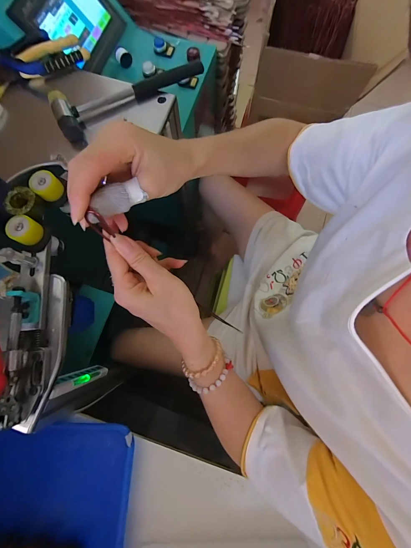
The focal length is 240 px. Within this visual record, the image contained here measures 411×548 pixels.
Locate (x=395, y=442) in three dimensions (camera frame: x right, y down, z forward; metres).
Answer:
(0.131, 0.116, 0.167)

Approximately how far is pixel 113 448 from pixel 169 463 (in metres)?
0.133

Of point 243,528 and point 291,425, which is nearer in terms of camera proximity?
point 291,425

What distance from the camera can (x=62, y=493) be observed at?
1.466 feet

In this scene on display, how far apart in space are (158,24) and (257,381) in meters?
0.879

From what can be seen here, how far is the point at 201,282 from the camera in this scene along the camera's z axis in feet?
3.916

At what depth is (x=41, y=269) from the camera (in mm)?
348

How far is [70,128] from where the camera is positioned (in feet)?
1.251

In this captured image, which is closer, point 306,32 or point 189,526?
point 189,526

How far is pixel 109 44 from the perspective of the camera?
0.532 metres

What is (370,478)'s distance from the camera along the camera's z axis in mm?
179

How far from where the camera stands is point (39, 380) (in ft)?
1.009

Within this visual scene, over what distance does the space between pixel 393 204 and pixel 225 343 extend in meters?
0.414

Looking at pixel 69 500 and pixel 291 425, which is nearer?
pixel 291 425

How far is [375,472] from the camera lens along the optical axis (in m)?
0.175

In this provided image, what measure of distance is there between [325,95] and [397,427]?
62.1 centimetres

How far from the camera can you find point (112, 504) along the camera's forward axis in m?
0.451

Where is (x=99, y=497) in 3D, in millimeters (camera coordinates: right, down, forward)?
(-201, 422, 459)

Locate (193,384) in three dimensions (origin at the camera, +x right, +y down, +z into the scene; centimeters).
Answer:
(-1.4, 12.9, 28.4)

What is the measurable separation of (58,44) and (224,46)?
0.371m

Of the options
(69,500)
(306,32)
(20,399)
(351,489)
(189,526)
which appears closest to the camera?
(351,489)

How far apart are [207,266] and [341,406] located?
3.280ft

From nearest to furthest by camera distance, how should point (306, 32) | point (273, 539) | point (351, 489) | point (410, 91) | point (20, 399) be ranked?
point (351, 489)
point (20, 399)
point (273, 539)
point (306, 32)
point (410, 91)
